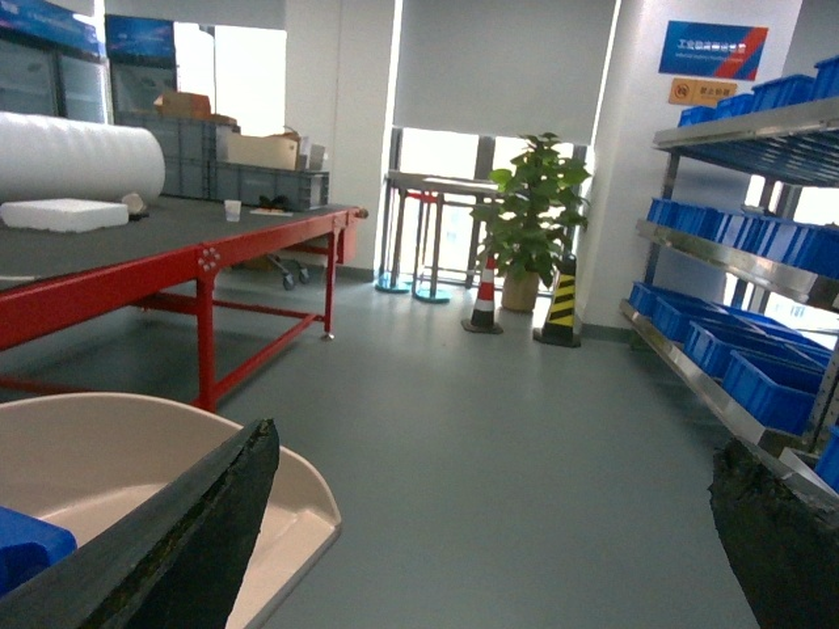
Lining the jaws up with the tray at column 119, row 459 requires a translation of 180 millimeters left and 137 millimeters down.
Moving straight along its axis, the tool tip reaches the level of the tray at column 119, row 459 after 130 millimeters.
